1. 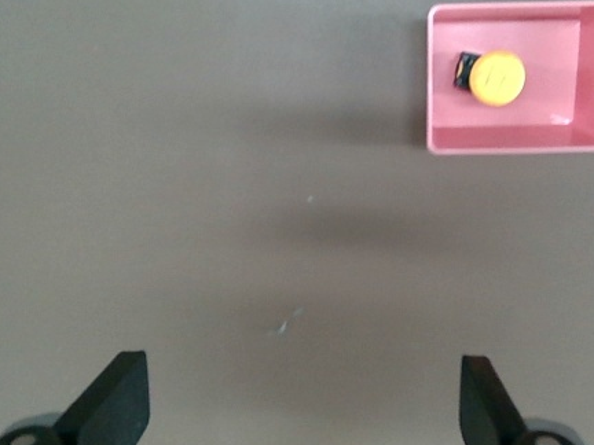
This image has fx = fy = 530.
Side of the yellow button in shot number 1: right.
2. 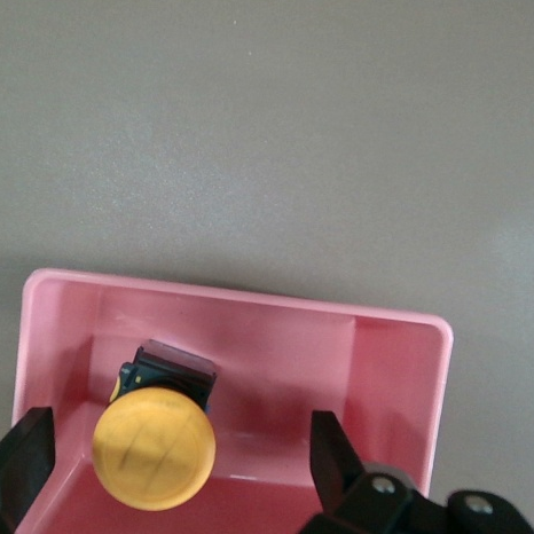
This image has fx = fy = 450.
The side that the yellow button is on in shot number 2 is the left.
